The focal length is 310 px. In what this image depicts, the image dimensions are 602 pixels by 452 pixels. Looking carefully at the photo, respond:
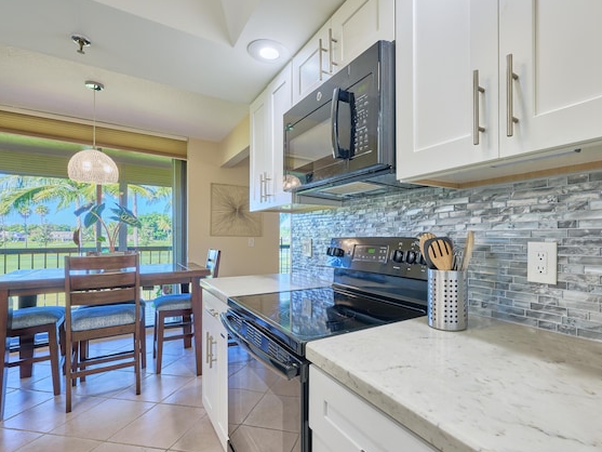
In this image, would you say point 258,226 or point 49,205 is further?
point 258,226

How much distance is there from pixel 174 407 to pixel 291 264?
4.09 feet

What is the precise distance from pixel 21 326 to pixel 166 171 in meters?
2.28

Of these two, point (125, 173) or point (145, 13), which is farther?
point (125, 173)

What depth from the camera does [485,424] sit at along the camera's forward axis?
0.44 meters

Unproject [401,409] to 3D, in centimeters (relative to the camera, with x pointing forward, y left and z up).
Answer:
(50, -17, -31)

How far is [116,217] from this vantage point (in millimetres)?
3118

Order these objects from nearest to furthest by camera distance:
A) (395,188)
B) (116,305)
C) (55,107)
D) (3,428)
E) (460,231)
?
(460,231), (395,188), (3,428), (116,305), (55,107)

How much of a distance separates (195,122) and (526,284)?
3.41m

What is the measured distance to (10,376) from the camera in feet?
8.17

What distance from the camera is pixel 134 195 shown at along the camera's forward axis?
3.77 meters

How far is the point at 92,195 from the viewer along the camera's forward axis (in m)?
3.51

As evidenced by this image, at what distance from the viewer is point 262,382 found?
1.03 meters

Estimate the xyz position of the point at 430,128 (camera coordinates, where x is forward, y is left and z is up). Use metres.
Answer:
(0.88, -0.37, 0.28)

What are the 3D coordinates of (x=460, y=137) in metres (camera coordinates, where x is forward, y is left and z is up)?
(0.80, -0.41, 0.23)

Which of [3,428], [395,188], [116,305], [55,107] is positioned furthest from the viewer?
[55,107]

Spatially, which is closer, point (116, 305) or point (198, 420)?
point (198, 420)

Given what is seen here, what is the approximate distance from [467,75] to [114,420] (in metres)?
2.53

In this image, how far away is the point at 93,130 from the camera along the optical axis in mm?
3414

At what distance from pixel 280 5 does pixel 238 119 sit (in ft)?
7.03

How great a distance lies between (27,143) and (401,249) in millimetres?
3855

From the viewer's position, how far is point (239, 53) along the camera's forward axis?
65.4 inches

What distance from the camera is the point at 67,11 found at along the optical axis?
4.65 feet
